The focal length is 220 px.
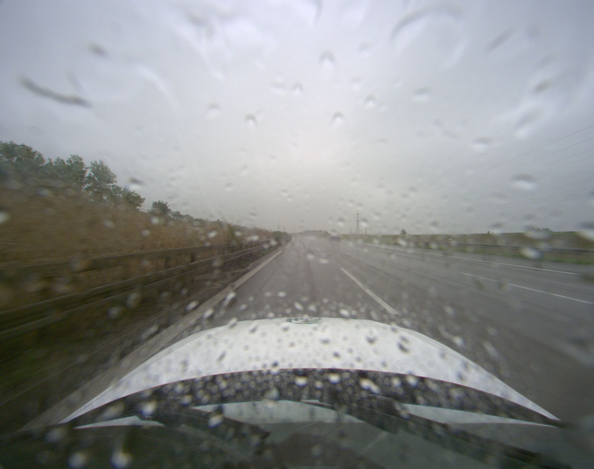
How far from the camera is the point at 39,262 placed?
345cm

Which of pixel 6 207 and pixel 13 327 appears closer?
pixel 13 327

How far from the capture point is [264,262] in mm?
12548

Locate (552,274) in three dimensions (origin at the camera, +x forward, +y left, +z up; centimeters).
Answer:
(808, -914, -148)

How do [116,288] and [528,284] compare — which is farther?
[528,284]

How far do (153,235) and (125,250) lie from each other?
3.00 feet

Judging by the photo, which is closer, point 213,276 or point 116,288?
point 116,288

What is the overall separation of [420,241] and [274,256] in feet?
63.9

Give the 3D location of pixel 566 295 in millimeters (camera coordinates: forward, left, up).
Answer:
(5288, -6311, -1475)

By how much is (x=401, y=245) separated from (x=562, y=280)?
24.6 meters

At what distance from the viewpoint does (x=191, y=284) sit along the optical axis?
614 centimetres

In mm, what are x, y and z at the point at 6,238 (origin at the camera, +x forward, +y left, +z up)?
(2750, 3648, -65)

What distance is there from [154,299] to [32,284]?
2274 mm

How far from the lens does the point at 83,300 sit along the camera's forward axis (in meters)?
3.03

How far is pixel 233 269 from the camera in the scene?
383 inches

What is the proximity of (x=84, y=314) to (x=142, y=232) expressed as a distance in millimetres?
2554

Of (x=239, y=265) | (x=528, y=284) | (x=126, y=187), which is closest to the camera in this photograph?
(x=528, y=284)

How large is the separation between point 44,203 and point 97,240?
927mm

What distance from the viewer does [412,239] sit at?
2909 centimetres

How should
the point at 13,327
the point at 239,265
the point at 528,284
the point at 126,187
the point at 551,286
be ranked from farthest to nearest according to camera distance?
the point at 126,187
the point at 239,265
the point at 528,284
the point at 551,286
the point at 13,327

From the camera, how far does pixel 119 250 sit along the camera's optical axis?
165 inches

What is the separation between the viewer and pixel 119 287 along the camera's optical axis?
3.71 m

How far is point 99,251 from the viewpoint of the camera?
4.19m
